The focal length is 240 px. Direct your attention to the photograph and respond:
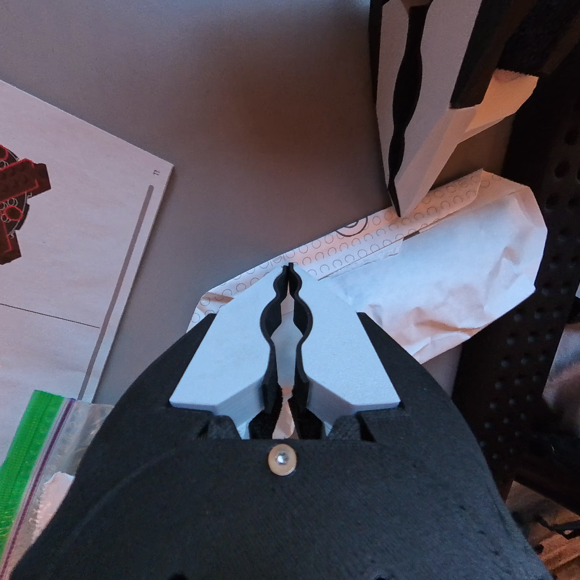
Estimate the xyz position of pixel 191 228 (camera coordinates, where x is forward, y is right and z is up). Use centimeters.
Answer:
(13.5, -5.4, 3.4)

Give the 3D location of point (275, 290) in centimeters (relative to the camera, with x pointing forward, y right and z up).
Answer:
(11.2, -0.7, 0.0)

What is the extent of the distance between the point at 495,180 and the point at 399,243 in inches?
3.09

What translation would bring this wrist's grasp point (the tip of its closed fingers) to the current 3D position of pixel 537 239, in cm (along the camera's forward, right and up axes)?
(0.9, 16.5, 1.9)

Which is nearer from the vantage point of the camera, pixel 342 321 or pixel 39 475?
pixel 342 321

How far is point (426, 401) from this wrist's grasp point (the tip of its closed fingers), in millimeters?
105

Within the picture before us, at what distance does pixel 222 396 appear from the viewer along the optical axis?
6.6cm

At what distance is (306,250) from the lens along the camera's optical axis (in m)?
0.155

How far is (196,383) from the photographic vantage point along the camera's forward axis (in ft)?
0.229

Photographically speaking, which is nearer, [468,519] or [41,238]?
[468,519]

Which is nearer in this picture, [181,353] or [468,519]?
[468,519]

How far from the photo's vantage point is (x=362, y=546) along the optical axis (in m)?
0.040

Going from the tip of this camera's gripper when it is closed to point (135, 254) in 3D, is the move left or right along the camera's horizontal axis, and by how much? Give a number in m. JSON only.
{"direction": "left", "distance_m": 0.081}

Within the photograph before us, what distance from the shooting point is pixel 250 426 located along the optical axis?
0.515ft

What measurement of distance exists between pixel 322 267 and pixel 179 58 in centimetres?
12.8

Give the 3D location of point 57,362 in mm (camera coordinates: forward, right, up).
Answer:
(132, -126, -39)

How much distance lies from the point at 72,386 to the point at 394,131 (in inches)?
8.95

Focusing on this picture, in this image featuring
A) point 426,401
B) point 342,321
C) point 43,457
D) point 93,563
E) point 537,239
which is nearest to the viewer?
point 93,563

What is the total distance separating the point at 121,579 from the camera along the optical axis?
37mm

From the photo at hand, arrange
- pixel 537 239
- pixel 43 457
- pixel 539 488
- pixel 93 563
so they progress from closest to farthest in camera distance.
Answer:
1. pixel 93 563
2. pixel 43 457
3. pixel 537 239
4. pixel 539 488

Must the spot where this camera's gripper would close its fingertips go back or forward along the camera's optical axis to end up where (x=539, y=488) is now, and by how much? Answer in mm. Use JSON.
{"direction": "forward", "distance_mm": 127}

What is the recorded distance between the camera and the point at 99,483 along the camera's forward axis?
0.165 feet

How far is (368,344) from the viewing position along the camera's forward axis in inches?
3.22

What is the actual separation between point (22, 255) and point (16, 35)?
90 mm

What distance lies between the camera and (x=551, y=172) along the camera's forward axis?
17.0cm

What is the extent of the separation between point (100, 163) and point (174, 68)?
5.7 cm

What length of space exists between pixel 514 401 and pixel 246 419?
279 mm
